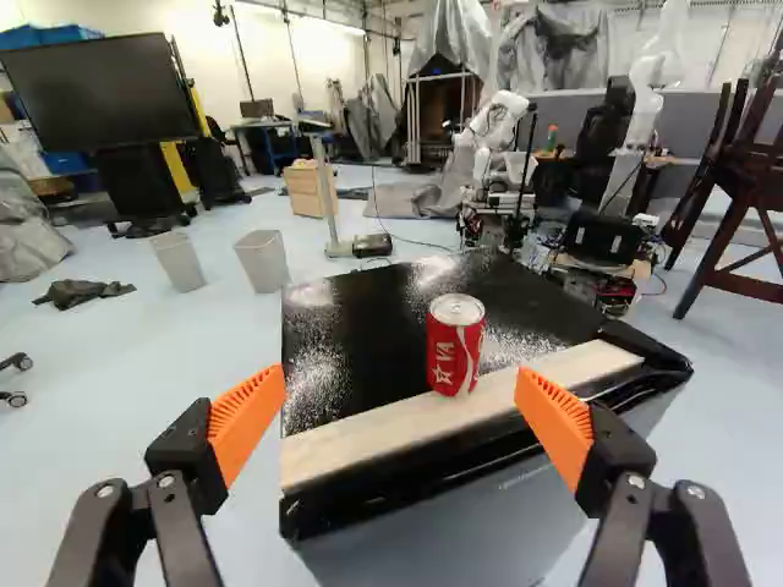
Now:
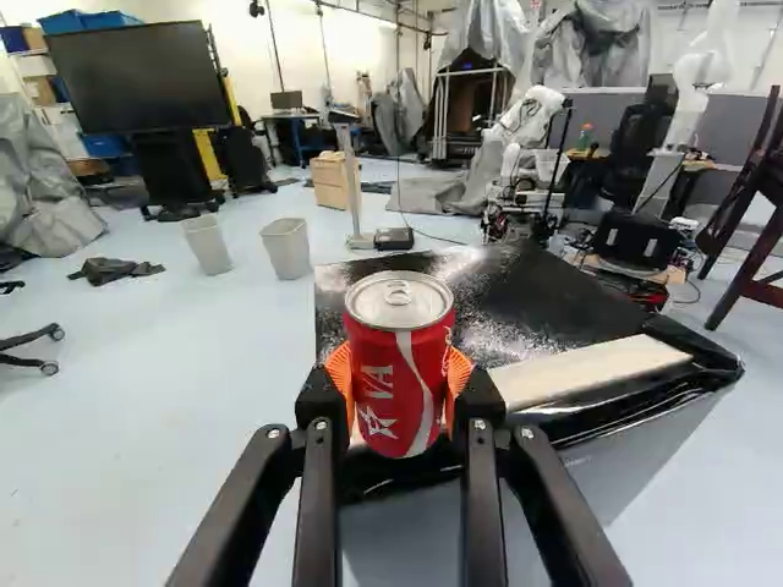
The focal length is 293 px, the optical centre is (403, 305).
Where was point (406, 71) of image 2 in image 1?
[377, 77]
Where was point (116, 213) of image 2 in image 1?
[82, 232]
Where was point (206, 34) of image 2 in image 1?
[169, 46]
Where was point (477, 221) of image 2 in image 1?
[454, 224]
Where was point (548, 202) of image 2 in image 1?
[520, 203]
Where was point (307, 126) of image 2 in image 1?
[280, 134]
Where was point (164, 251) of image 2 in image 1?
[134, 269]
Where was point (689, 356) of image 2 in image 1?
[641, 359]
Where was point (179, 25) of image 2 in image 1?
[140, 37]
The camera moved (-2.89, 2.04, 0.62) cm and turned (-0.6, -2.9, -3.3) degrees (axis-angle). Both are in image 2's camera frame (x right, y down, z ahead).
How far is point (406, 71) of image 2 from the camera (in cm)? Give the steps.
Match in image 1: (377, 77)
Lens distortion: small
With the camera's turn undone = (377, 77) rotated by (0.6, 2.9, 3.3) degrees = (405, 72)
Disparity in x = 405 - 406 = -1 px, too small to triangulate
Estimated depth ~ 704.4 cm
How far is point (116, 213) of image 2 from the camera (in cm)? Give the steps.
Match in image 1: (82, 232)
Lens distortion: too large to triangulate
Estimated depth ~ 385.3 cm
